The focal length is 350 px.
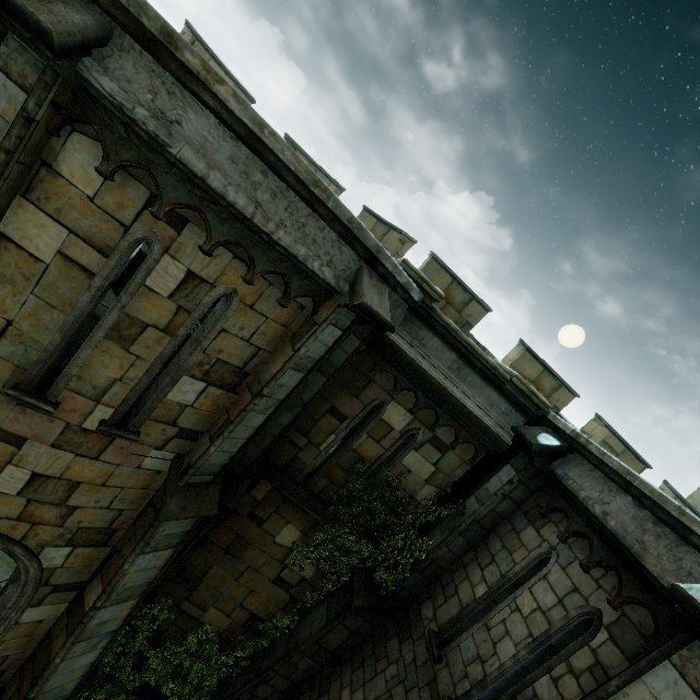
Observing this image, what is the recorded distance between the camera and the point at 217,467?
5816mm

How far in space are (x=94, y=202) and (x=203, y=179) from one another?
1.23 m

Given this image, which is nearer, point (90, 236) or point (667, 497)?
point (90, 236)

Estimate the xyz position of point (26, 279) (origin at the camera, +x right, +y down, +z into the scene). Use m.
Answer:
(-3.54, -0.77, 3.83)

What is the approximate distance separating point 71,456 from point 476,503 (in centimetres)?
661

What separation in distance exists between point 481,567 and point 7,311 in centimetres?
780

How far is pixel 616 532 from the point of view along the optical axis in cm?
464

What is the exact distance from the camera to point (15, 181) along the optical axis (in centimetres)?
345

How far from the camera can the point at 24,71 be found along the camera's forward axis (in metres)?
3.05

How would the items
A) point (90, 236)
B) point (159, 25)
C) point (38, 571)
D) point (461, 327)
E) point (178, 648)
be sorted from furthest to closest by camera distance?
point (461, 327) > point (178, 648) > point (38, 571) > point (90, 236) > point (159, 25)

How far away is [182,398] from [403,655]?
5.86 meters

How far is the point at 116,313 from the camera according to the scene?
407cm

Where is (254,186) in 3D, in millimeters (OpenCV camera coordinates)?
(-1006, -1718, 3678)

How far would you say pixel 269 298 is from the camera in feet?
15.3

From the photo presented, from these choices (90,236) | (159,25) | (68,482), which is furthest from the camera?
(68,482)

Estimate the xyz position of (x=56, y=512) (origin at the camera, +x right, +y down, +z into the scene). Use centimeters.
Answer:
(-423, 234, 504)

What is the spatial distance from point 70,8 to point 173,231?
183cm

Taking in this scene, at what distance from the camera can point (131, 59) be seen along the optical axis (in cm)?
310

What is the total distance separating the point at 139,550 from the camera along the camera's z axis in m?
5.46

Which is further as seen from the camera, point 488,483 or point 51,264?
point 488,483

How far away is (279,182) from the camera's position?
374 centimetres

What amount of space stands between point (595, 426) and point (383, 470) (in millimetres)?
8218

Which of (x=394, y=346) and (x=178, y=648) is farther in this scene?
(x=178, y=648)
